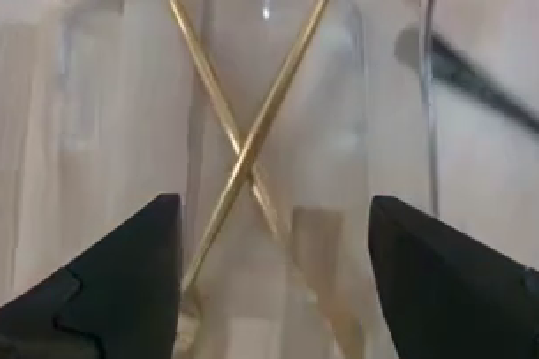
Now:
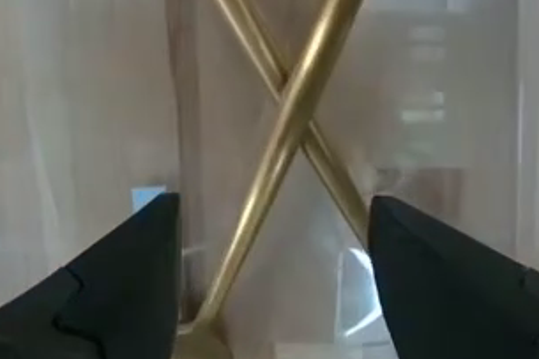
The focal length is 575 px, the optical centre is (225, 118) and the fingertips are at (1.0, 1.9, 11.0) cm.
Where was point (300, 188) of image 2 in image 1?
[246, 212]
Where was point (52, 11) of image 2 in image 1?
[133, 106]
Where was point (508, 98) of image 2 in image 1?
[361, 174]
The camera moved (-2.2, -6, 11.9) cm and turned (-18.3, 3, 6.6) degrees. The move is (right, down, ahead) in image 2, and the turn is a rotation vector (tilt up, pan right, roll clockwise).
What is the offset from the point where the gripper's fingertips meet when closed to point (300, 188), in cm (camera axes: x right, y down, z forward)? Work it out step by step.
In image 1: (246, 212)
Lens distortion: small
Corrected for the turn = (246, 212) rotated by (18.3, -3, -6.6) degrees = (216, 26)
Disparity in y = 26 − 188 = -162 px
Pixels from centre = 26 − 118 = -92 px
Depth = (focal length × move down − pixels from centre × move ahead) / disparity = (575 × (-6) − (-92) × 11.9) / (-162) = (-3450 − (-1094.8)) / (-162) = -2355.2 / (-162) = 14.5 cm
Right of the camera = (x − centre x) × depth / focal length = (300 − 225) × 14.5 / 575 = 1.9 cm
Down from the camera = (y − centre y) × depth / focal length = (188 − 118) × 14.5 / 575 = 1.8 cm
From the fingertips = (right, down, depth) − fingertips = (1.9, 1.8, 14.5) − (1.0, 1.9, 11.0) = (0.9, -0.1, 3.5) cm
Would the fingertips close on that exact spot? no
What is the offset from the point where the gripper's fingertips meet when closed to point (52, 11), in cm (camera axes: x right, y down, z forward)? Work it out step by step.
In image 1: (133, 106)
Lens distortion: small
Corrected for the turn = (133, 106) rotated by (18.3, -3, -6.6) degrees = (83, -73)
Disparity in y = -73 − 11 = -84 px
Pixels from centre = -73 − 118 = -191 px
Depth = (focal length × move down − pixels from centre × move ahead) / disparity = (575 × (-6) − (-191) × 11.9) / (-84) = (-3450 − (-2272.9)) / (-84) = -1177.1 / (-84) = 14.0 cm
Right of the camera = (x − centre x) × depth / focal length = (52 − 225) × 14.0 / 575 = -4.2 cm
Down from the camera = (y − centre y) × depth / focal length = (11 − 118) × 14.0 / 575 = -2.6 cm
From the fingertips = (right, down, depth) − fingertips = (-4.2, -2.6, 14.0) − (1.0, 1.9, 11.0) = (-5.2, -4.5, 3.0) cm
Would the fingertips close on that exact spot? no
